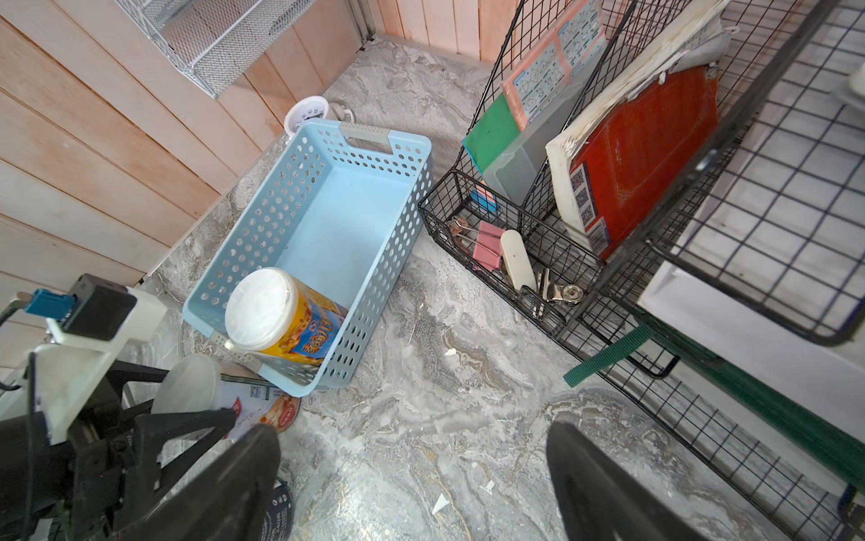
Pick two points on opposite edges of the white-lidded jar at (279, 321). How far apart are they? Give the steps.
True size ≈ 9.7 cm
Edges: (230, 297), (329, 346)
Apparent size = √((329 − 230)² + (346 − 297)²) = 110 px
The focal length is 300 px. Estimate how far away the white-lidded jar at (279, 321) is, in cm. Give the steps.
Distance from the camera = focal length × true size / apparent size = 300 × 9.7 / 110 = 26.5 cm
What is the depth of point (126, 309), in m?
0.21
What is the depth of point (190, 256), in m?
0.52
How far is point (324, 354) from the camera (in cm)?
30.1
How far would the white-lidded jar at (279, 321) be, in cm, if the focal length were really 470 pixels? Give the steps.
Distance from the camera = focal length × true size / apparent size = 470 × 9.7 / 110 = 41.4 cm
